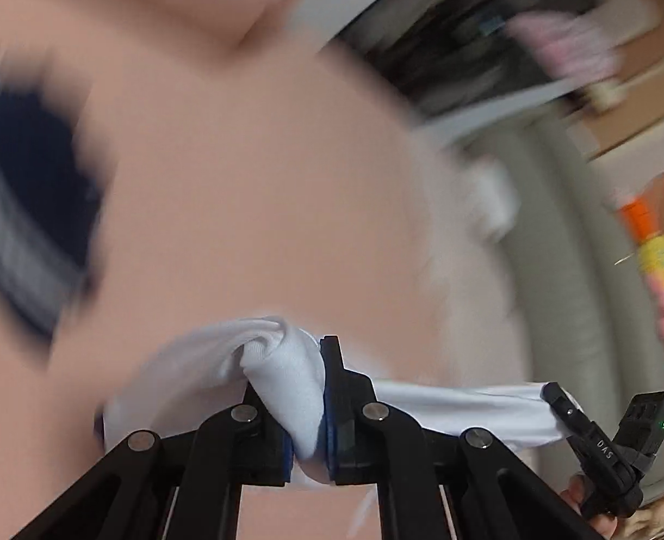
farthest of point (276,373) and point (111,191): Point (111,191).
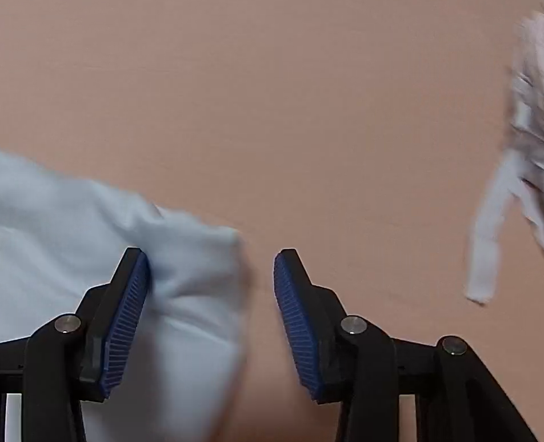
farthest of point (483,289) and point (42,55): Point (42,55).
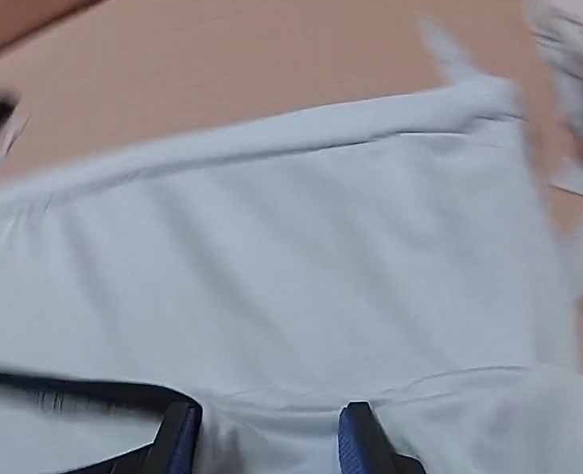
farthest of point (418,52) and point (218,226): Point (418,52).
